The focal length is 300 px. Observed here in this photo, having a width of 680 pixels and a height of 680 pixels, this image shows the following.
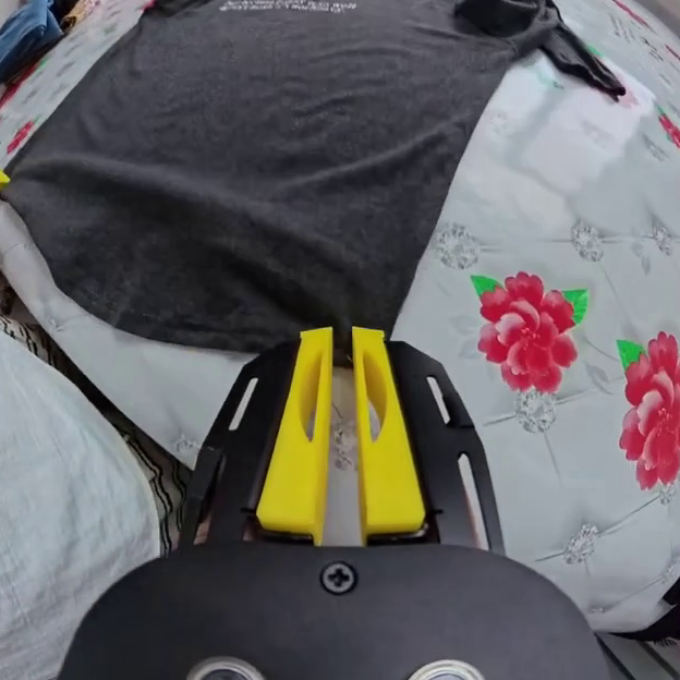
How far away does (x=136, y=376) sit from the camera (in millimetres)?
178

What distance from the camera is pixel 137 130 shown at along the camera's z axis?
0.20m

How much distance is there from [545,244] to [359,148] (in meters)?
0.15

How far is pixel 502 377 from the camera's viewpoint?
0.17 m

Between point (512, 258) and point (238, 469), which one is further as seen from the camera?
point (512, 258)

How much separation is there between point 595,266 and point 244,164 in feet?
0.88

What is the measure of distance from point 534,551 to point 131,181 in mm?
392

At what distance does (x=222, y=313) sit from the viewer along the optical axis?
0.17m

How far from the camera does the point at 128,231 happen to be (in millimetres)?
183

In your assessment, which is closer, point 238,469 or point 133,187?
point 238,469

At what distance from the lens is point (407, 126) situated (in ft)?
0.63

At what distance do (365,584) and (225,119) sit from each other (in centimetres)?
29.1

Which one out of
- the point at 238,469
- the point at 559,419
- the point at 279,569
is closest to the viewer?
the point at 279,569

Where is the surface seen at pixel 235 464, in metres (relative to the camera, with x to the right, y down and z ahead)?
(-0.026, 0.031, 0.068)

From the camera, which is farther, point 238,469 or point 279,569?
point 238,469

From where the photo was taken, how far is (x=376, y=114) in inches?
7.65

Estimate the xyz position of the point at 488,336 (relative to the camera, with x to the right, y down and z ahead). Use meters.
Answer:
(0.091, -0.003, 0.173)

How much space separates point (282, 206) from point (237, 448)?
160 mm

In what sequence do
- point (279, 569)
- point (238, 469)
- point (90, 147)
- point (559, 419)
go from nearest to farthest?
point (279, 569) → point (238, 469) → point (559, 419) → point (90, 147)

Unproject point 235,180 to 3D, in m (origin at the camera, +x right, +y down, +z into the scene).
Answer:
(-0.073, -0.113, 0.190)

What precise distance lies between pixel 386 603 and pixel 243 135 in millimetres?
268

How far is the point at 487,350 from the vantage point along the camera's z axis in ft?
0.56

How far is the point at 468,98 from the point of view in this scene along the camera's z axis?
0.20 meters
